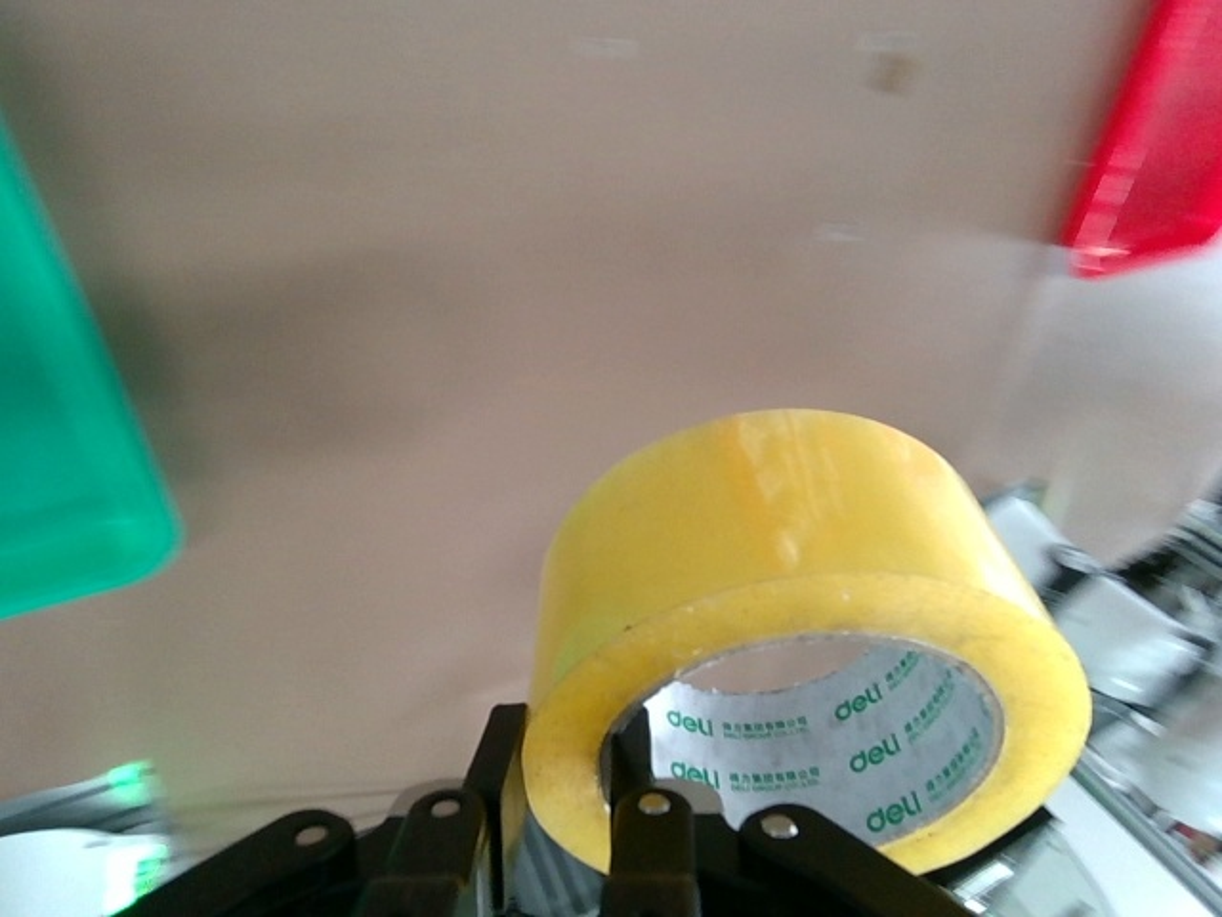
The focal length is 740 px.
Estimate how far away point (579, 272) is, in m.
0.496
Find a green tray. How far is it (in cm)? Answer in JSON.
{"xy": [86, 511], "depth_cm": 42.6}
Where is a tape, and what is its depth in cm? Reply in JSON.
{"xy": [787, 581], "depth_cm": 11.1}
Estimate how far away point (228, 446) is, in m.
0.448
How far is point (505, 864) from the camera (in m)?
0.131
